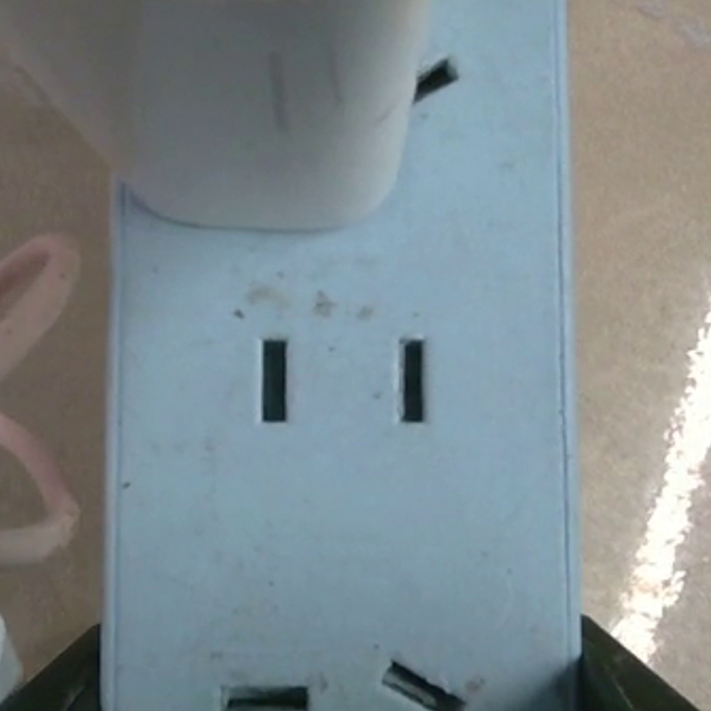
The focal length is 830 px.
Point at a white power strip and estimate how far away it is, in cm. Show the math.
Location: (340, 654)
Opposite edges: (113, 373), (571, 373)
Span in the image = 571 - 113 = 458 px
Real span ≈ 4.3 cm
Depth = focal length × real span / span in the image = 830 × 4.3 / 458 = 7.8 cm
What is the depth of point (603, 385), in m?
0.17
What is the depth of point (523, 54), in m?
0.08
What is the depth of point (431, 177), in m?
0.08
